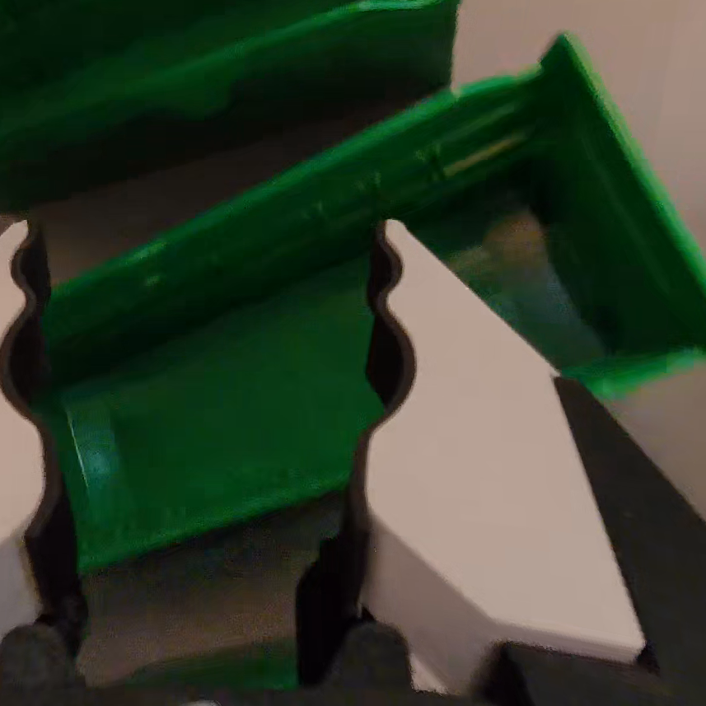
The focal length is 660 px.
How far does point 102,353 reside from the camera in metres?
0.320

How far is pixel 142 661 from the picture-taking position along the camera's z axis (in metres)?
0.334

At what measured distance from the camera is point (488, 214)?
1.022 ft

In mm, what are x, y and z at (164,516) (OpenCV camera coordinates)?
(-99, 83, 337)

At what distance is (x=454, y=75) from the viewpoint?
0.320 metres

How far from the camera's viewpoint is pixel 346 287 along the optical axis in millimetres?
323

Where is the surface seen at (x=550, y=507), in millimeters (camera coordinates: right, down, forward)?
(20, 16, 81)

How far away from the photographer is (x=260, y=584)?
1.067ft

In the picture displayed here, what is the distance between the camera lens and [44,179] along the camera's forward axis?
316 mm

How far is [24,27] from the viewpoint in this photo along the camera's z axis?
0.311 metres

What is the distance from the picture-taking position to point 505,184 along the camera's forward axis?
304mm
